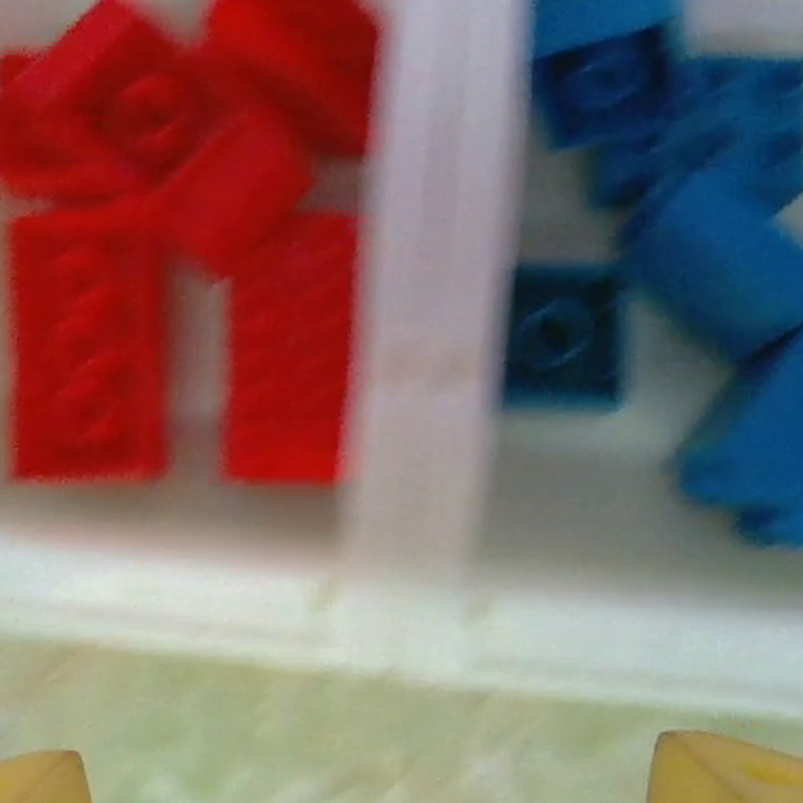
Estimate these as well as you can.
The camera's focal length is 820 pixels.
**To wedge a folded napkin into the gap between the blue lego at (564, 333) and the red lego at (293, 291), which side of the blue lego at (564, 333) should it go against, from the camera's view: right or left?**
left

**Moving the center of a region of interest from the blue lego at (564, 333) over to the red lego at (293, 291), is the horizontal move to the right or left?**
left

